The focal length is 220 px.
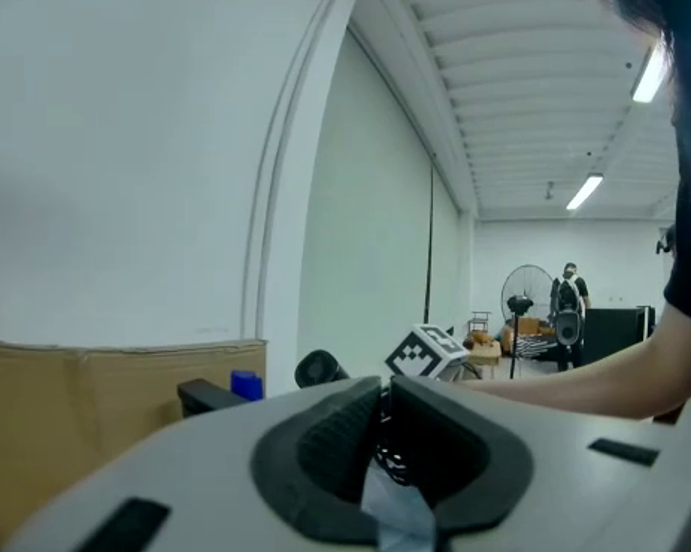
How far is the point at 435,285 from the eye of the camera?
217.5cm

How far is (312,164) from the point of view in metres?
0.519

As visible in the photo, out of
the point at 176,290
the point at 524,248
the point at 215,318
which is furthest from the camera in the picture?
the point at 524,248

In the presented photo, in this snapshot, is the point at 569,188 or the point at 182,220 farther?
the point at 569,188

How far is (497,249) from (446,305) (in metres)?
1.929

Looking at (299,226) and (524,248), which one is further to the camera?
(524,248)

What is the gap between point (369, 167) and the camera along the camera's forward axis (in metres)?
1.103

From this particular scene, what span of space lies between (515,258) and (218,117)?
444.9 cm

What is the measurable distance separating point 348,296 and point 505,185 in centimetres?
339.2

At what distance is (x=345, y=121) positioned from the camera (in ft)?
3.016

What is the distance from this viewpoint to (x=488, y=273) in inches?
140.72

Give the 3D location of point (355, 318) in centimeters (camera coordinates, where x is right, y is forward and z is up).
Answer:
(4.6, 104.2, -19.9)

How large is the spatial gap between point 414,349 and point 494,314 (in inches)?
163.38

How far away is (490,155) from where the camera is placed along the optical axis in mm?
2227

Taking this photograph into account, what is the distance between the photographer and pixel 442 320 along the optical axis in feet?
8.213

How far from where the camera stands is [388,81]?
1.224 m

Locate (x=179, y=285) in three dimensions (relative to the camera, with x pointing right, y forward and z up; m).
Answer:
(-0.267, 0.332, -0.017)

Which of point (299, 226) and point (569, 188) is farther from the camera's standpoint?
point (569, 188)

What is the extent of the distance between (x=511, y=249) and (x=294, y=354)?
430.3cm

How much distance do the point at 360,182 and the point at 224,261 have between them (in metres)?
0.822

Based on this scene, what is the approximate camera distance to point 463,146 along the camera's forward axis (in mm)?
2195

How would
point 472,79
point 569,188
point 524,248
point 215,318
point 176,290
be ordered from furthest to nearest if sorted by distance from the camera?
point 524,248
point 569,188
point 472,79
point 215,318
point 176,290

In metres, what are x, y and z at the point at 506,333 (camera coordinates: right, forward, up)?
(2.682, 3.153, -1.011)
